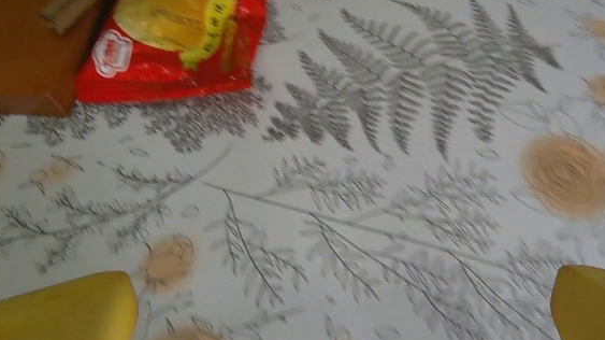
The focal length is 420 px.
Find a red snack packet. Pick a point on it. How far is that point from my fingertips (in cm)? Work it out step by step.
Where the fingertips would meet: at (344, 291), depth ~ 9.3 cm
Red snack packet: at (179, 37), depth ~ 20.2 cm
Ahead = object depth - fingertip depth = 20.2 - 9.3 = 10.9 cm
Right of the fingertips ~ -7.8 cm
Down from the fingertips ~ -8.1 cm
Straight-line distance = sqrt(ahead**2 + right**2 + down**2) = sqrt(10.9**2 + (-7.8)**2 + (-8.1)**2) = 15.7 cm
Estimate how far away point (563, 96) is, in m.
0.210
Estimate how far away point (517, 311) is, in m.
0.159
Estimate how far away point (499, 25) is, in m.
0.232
